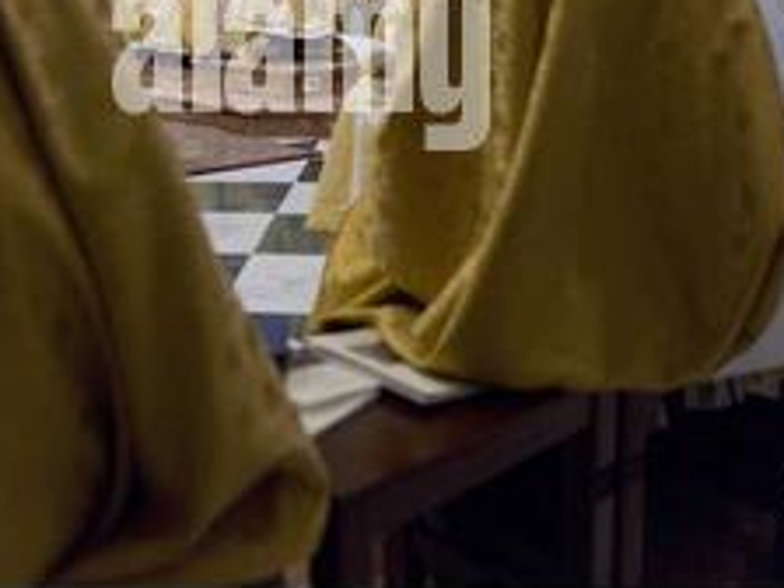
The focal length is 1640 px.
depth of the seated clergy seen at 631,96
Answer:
Roughly 2.09 m.
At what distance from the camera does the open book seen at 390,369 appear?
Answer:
The camera is 2.07 m from the open book seen at 390,369.
